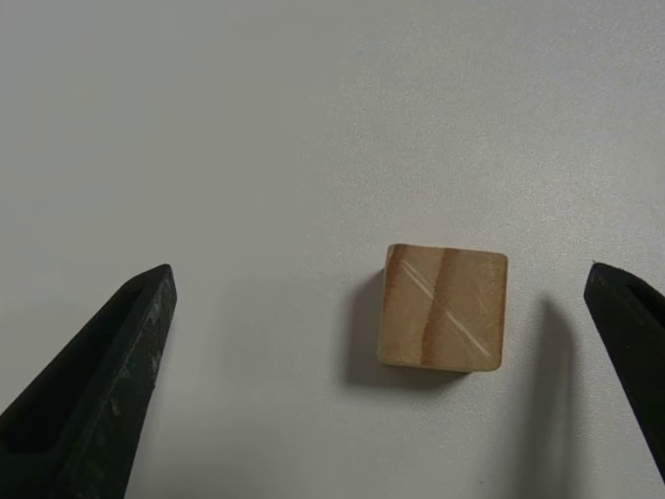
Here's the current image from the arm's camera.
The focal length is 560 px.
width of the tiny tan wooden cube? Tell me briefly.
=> Best guess: 0.025 m.
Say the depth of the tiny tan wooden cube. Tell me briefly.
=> It's 0.115 m away.
